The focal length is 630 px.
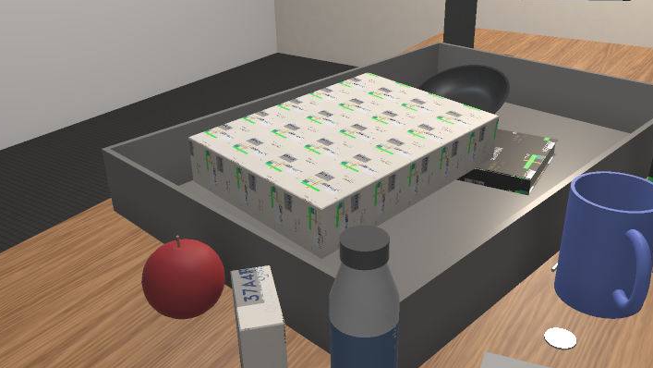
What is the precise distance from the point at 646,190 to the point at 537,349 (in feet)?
0.539

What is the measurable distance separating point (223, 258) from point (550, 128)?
53.8cm

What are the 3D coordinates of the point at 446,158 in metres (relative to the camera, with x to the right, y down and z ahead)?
(0.128, -0.027, 0.678)

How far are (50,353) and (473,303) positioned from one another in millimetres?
339

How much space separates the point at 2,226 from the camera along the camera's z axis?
2.533 m

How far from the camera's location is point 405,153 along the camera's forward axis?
2.124 feet

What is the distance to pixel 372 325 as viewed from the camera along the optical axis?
14.95 inches

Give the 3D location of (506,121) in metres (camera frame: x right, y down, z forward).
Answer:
(0.261, -0.090, 0.918)

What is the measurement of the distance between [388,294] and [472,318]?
0.549 ft

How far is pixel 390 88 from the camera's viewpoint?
803 mm

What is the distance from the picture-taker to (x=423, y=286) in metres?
0.444

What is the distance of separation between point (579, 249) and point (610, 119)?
43.8 centimetres

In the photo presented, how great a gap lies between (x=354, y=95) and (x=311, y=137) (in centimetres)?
12.8

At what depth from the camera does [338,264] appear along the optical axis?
59.8 cm

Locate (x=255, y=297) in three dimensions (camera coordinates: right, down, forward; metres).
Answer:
(-0.047, 0.075, 0.419)

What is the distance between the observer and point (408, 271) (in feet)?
1.922

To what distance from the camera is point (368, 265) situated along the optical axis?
36.9 cm

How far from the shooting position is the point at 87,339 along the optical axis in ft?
1.694
